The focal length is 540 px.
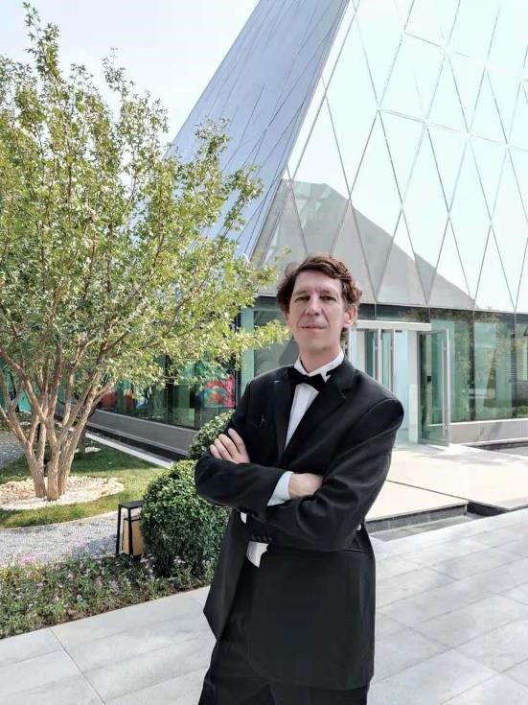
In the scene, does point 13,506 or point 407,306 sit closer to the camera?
point 13,506

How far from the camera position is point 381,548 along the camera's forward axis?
5.45m

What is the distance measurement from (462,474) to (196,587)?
239 inches

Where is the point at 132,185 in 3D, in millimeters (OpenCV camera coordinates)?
(-1673, -2125, 6887)

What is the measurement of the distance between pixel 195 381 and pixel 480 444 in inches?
317

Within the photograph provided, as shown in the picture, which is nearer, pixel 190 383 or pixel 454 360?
pixel 190 383

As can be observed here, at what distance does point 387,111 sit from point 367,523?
10.5 m

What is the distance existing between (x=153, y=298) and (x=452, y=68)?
12.1 m

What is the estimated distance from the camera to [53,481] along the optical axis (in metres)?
7.68

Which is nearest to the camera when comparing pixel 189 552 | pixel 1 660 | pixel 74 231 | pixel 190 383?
pixel 1 660

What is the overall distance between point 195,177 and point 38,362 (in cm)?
324

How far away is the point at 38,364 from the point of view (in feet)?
24.9

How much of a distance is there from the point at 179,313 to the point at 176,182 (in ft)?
5.72

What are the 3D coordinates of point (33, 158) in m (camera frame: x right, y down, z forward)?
(-2.56, -2.15, 5.99)

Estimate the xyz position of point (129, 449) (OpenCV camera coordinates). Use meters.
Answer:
(-3.28, 2.37, 13.22)

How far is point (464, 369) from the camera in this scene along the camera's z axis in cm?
1352

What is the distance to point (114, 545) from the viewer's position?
5.68 metres

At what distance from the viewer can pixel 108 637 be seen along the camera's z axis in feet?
11.8

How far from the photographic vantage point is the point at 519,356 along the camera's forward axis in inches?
575

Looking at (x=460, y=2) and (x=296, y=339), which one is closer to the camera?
(x=296, y=339)

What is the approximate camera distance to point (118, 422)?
15.8 m

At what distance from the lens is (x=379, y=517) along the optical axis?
20.7ft

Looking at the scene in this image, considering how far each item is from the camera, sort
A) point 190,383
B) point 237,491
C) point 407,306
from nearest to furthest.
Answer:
point 237,491 → point 190,383 → point 407,306
